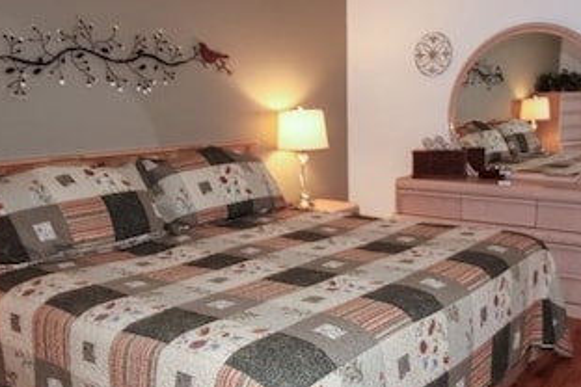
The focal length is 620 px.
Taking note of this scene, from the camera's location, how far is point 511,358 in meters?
2.55

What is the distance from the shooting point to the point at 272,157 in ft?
14.4

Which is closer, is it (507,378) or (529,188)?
(507,378)

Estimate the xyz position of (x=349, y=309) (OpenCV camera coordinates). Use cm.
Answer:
(19, 37, 192)

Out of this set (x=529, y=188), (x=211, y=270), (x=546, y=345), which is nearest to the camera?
(x=211, y=270)

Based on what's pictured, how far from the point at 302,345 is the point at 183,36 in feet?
8.27

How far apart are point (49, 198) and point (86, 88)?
804 mm

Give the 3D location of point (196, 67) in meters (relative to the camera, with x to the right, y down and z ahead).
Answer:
(-0.56, -0.75, 3.81)

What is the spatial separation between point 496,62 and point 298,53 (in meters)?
1.37

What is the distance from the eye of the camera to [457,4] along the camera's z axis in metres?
4.34

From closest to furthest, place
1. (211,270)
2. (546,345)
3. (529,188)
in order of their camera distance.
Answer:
(211,270), (546,345), (529,188)

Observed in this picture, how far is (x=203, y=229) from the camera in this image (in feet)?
10.5

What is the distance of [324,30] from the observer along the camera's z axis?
15.5ft

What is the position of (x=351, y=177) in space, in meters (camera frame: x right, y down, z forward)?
(0.51, -0.12, 5.12)

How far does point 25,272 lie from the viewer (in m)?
2.48

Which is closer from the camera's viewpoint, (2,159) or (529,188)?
(2,159)

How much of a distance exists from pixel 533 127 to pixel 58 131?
9.59ft

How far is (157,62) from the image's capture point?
11.8 feet

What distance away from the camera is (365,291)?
82.3 inches

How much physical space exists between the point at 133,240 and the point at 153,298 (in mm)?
879

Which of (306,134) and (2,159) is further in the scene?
(306,134)

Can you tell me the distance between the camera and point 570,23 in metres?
3.88

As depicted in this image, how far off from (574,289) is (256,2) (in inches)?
106
